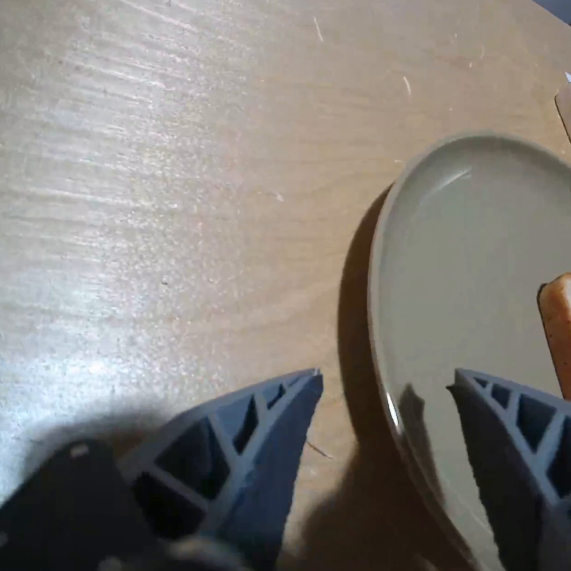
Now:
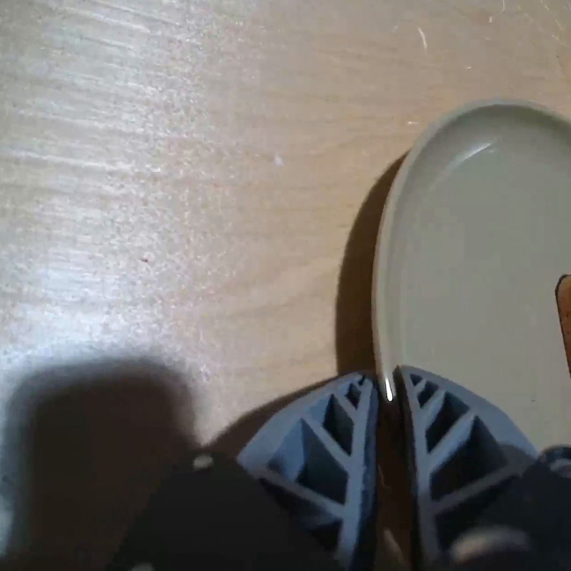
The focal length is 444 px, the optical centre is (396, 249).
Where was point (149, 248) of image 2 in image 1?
[168, 273]
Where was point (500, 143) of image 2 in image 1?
[477, 170]
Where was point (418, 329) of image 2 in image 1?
[405, 342]
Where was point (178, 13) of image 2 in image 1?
[189, 71]
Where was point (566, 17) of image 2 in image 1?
[544, 57]
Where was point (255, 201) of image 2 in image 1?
[259, 232]
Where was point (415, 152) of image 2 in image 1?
[400, 183]
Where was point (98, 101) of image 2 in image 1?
[122, 148]
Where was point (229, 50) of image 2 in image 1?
[234, 103]
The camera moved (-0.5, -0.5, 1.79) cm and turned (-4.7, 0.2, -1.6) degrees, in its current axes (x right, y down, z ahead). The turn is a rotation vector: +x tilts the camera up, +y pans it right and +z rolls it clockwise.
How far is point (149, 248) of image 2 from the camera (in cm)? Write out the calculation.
Same point in image 1: (168, 273)
Lens distortion: too large to triangulate
Estimated depth: about 10.7 cm
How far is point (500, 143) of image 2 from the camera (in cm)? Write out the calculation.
Same point in image 1: (477, 170)
Lens distortion: small
Without the rotation = (477, 170) rotated by (4.7, -0.2, 1.6) degrees = (480, 134)
Disparity in x = 480 - 500 = -20 px
Pixels from centre = 480 - 396 = 84 px
Depth = (focal length * move right - pixels from centre * move ahead) / disparity = (444 * (-0.5) - 84 * 1.79) / (-20) = (-222 - 150.36) / (-20) = -372.36 / (-20) = 18.6 cm
